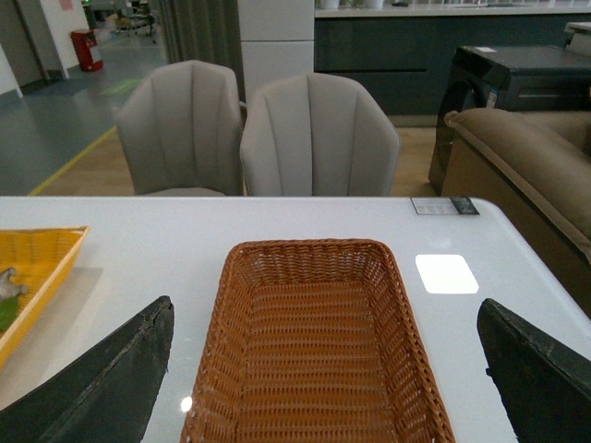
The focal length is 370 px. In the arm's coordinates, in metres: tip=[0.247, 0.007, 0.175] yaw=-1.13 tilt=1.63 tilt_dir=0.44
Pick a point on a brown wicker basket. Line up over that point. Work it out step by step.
Brown wicker basket: at (314, 342)
Going straight down, the gripper lands: below the picture
Offset right in the picture ≈ 0.008 m
Offset up in the picture ≈ 0.282 m
Picture right, in the arm's axes = (cos(yaw), sin(yaw)) = (cos(-1.13), sin(-1.13)) = (0.427, -0.904)
Picture up, in the arm's axes = (-sin(yaw), cos(yaw)) = (0.904, 0.427)
Move = offset right × picture right + offset up × picture up = 0.008 × (0.427, -0.904) + 0.282 × (0.904, 0.427) = (0.258, 0.113) m
Goal = tip + move = (0.247, 0.007) + (0.258, 0.113) = (0.505, 0.120) m
Distance to move = √(0.258² + 0.113²) = 0.282 m
Lined up already (within 0.02 m)? 0.282 ≥ 0.02, so no
